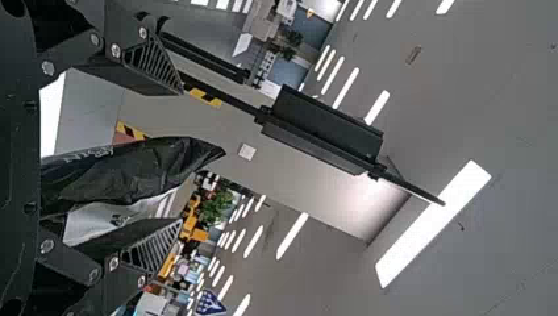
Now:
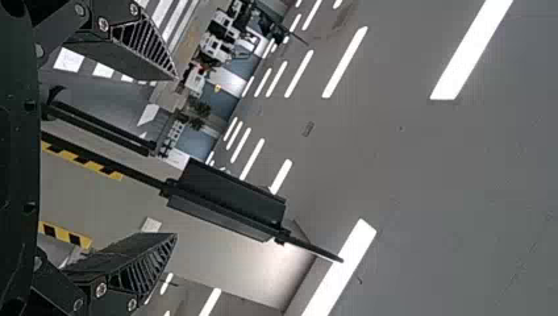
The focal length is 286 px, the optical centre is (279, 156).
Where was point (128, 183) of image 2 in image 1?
[226, 110]
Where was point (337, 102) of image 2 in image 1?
[457, 18]
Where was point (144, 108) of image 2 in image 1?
[238, 38]
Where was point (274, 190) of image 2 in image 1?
[369, 122]
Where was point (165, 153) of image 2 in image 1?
[257, 84]
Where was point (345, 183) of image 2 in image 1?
[455, 119]
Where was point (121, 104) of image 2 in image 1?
[218, 34]
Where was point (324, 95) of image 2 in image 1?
[439, 11]
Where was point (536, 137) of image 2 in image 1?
out of view
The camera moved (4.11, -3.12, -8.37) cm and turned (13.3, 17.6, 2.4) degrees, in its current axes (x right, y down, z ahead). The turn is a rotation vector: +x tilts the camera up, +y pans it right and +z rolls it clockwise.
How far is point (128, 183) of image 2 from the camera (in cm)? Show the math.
Same point in image 1: (226, 110)
Lens distortion: small
Corrected for the turn = (226, 110) rotated by (-13.3, -17.6, -2.4) degrees = (126, 180)
Parallax in y = 180 − 183 = -3 px, too small to triangulate
Estimated depth ≈ 221.7 cm
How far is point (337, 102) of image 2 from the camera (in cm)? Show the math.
Same point in image 1: (457, 18)
Lens distortion: small
Corrected for the turn = (457, 18) rotated by (-13.3, -17.6, -2.4) degrees = (340, 100)
Parallax in x = 340 − 337 = 3 px, too small to triangulate
Estimated depth ≈ 399.6 cm
